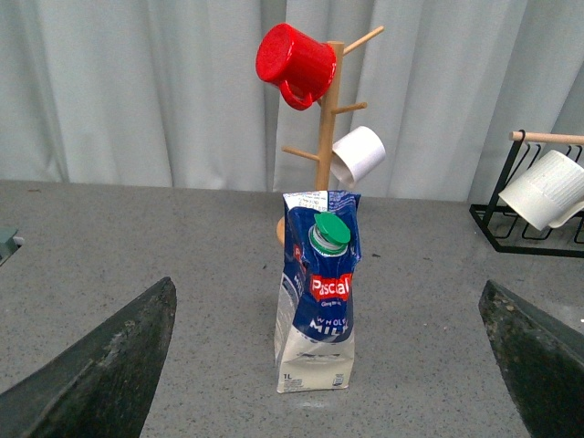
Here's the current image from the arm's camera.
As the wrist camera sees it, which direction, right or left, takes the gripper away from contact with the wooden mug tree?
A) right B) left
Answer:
B
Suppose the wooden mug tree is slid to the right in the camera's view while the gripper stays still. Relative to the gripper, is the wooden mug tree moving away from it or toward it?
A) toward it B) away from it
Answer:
B
